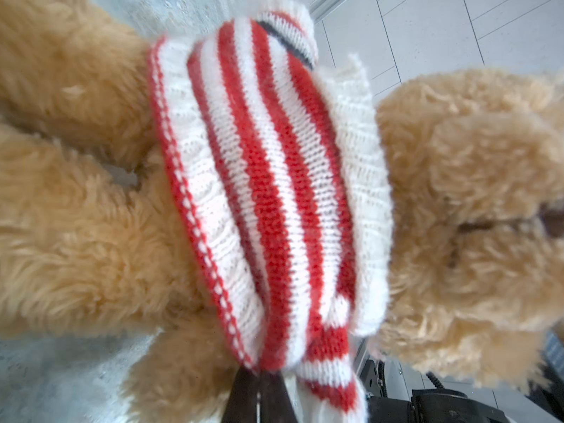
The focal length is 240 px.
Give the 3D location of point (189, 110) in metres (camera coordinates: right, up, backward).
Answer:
(-0.028, 0.028, -0.070)

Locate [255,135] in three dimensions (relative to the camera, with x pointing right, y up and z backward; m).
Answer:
(-0.008, 0.021, -0.071)

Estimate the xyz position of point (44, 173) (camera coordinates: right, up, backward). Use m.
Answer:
(-0.068, 0.010, -0.062)

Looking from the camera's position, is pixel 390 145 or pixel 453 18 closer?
pixel 390 145

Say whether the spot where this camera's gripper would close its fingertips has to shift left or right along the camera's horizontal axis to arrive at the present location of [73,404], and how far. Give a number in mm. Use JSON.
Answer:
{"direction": "left", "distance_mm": 85}

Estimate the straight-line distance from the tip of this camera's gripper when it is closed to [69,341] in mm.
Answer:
91

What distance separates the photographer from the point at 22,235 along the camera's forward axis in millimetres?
55

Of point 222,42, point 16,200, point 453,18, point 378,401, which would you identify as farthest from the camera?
point 453,18

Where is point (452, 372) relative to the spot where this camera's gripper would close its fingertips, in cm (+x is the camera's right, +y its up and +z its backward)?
(7.7, -0.3, -0.7)

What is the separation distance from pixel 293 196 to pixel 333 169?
15 mm

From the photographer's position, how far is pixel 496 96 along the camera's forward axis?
0.250 feet

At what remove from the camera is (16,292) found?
0.177 feet

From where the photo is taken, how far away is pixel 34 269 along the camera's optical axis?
56 millimetres

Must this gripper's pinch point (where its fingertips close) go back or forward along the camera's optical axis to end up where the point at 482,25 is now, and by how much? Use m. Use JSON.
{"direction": "forward", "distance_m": 0.447}

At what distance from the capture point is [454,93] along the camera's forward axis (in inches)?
3.17

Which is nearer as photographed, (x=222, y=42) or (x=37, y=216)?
(x=37, y=216)

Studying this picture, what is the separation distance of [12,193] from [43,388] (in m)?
0.089

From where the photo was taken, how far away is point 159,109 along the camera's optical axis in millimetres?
66

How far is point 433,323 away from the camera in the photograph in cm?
8.8

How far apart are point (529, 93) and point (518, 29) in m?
0.644

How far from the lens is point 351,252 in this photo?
7.9 centimetres

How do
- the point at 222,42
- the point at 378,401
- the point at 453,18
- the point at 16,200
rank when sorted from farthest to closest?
1. the point at 453,18
2. the point at 378,401
3. the point at 222,42
4. the point at 16,200

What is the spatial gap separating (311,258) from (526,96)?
72mm

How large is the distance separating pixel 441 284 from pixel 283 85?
0.080 metres

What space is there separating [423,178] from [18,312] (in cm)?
12.2

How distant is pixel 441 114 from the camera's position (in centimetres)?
7.9

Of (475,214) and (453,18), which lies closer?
(475,214)
